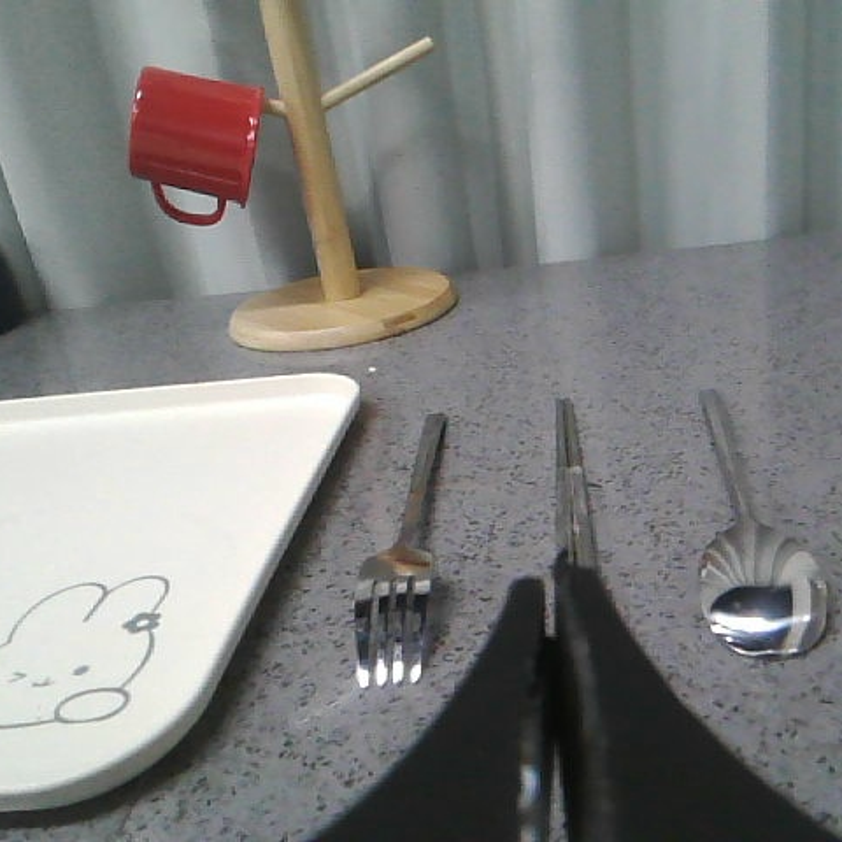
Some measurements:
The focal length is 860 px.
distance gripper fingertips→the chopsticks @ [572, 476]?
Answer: about 23.0 centimeters
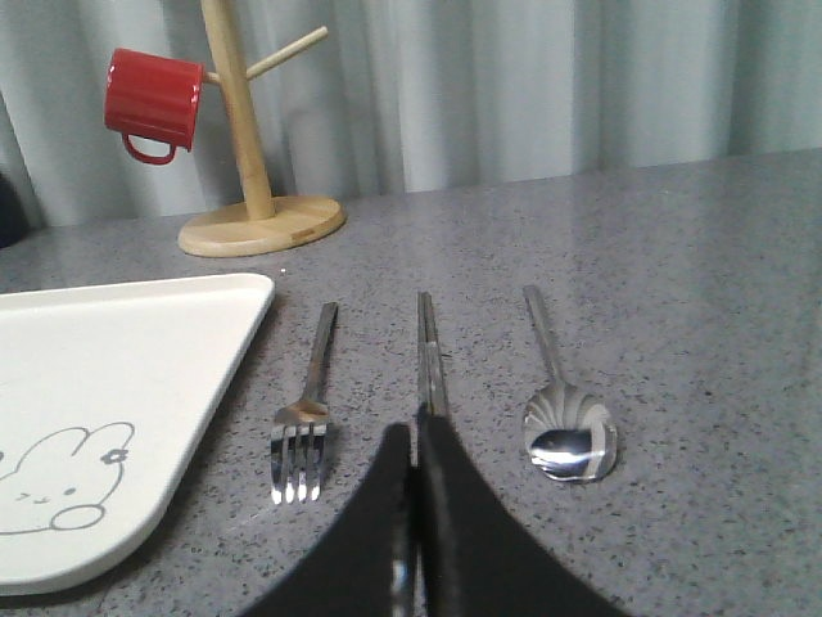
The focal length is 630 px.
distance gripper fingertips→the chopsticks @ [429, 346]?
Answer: about 23.2 centimeters
